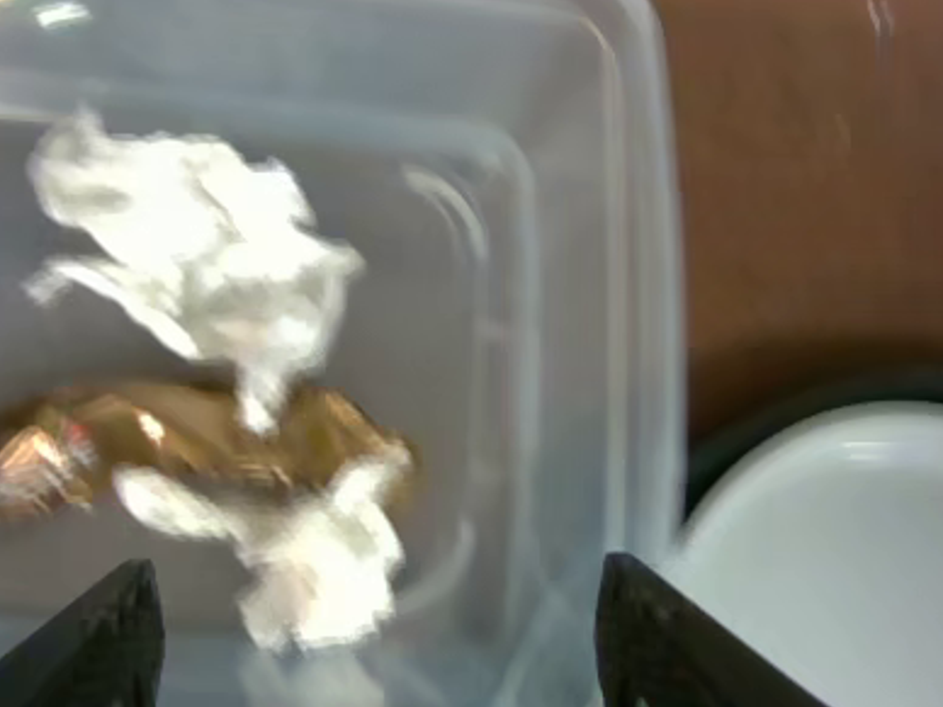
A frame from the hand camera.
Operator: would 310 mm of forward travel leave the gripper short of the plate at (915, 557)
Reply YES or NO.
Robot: NO
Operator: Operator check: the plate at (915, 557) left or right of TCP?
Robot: right
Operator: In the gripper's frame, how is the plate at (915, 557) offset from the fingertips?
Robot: right by 180 mm, down by 117 mm, forward by 133 mm
